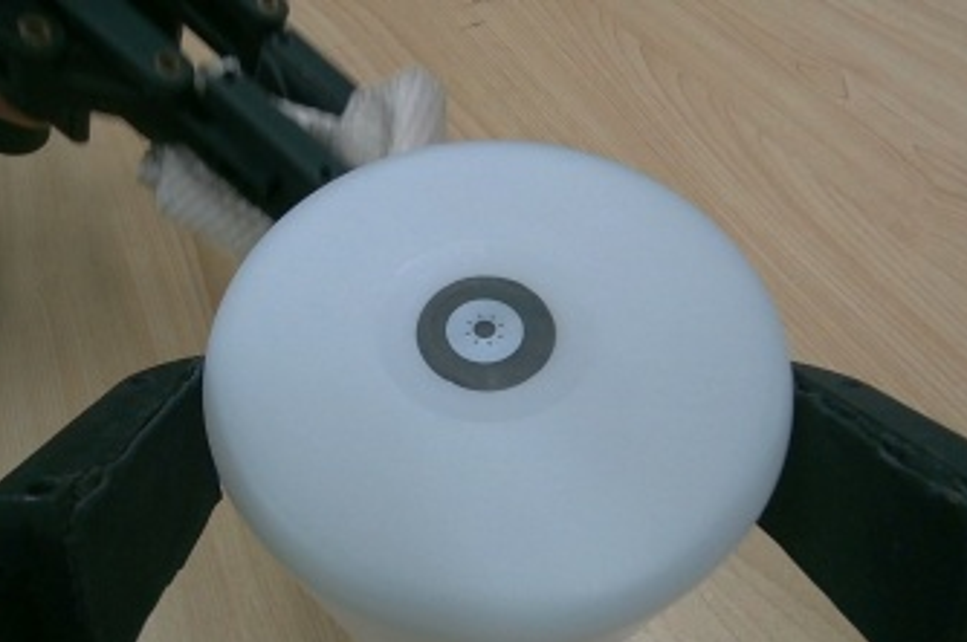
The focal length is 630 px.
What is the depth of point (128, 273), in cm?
26.4
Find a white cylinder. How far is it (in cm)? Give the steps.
Location: (499, 374)
Opposite edges: (298, 577), (696, 210)
Size in pixels = sqrt((696 - 298)^2 + (577 - 210)^2) = 541 px
True size: about 6.6 cm
Depth = focal length * true size / size in pixels = 630 * 6.6 / 541 = 7.7 cm
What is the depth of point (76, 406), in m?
0.23
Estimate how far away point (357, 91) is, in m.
0.14
